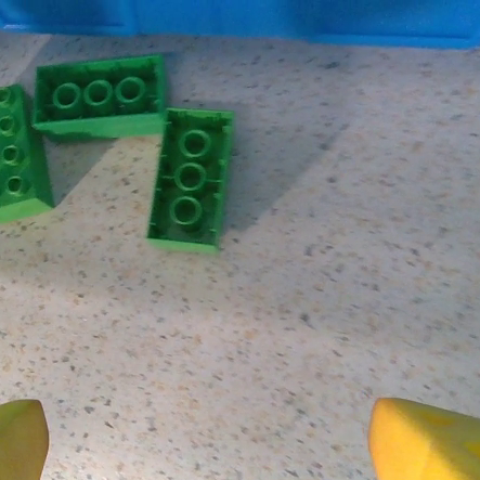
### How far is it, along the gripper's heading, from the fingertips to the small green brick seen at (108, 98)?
0.147 metres

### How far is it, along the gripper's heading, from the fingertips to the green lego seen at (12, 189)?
0.129 metres

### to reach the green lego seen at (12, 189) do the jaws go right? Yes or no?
No

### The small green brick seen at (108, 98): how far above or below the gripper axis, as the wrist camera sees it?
Up: 0.054 metres

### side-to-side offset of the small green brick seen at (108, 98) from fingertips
Left: 0.046 metres

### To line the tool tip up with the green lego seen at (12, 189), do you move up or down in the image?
Up

